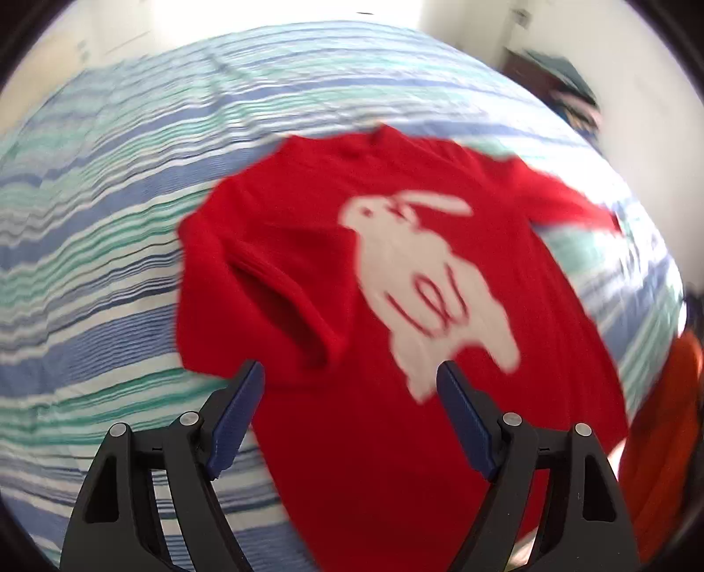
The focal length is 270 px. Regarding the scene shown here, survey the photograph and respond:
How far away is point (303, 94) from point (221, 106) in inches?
5.83

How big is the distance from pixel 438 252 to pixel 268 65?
0.630 meters

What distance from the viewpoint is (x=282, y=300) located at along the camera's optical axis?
0.208 meters

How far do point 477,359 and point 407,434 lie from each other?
0.083m

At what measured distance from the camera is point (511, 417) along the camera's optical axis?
68 millimetres

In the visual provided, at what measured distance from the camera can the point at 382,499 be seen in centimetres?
14.6

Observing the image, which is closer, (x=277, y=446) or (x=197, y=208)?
(x=277, y=446)

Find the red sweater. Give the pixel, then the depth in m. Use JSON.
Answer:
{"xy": [334, 273], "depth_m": 0.223}

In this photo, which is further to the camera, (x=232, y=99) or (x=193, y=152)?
(x=232, y=99)

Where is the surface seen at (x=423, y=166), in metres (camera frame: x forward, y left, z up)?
(0.306, -0.094, 0.157)

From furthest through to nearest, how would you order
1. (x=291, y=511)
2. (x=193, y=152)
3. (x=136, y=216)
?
1. (x=193, y=152)
2. (x=136, y=216)
3. (x=291, y=511)

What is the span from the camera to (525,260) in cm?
25.5

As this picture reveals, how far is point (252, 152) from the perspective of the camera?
305 millimetres

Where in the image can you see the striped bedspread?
(101, 219)

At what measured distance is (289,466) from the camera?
15.4cm

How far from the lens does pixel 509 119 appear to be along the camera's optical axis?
0.425m

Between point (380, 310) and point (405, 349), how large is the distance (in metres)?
0.037

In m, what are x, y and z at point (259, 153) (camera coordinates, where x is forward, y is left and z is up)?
(0.305, 0.114, 0.177)

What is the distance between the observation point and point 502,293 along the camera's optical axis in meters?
0.230
